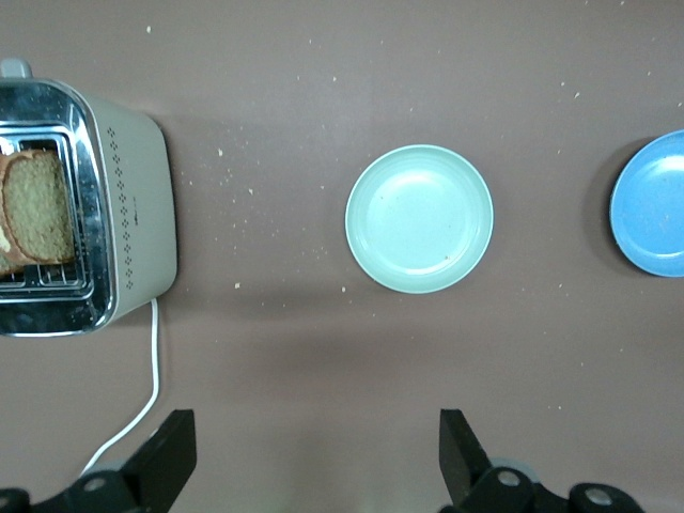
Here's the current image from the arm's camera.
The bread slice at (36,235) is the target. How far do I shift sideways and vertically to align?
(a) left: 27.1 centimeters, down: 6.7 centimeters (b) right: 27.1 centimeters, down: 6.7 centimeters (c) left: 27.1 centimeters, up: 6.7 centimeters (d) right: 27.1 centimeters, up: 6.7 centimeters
c
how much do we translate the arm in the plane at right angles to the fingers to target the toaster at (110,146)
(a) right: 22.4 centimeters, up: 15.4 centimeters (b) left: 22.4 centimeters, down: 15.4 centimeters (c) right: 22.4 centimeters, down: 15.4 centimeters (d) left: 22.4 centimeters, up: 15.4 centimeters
d
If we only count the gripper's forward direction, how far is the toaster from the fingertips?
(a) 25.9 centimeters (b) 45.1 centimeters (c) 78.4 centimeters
a
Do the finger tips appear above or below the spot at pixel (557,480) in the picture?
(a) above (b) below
a
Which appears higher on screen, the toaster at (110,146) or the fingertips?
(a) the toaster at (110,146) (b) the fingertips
a
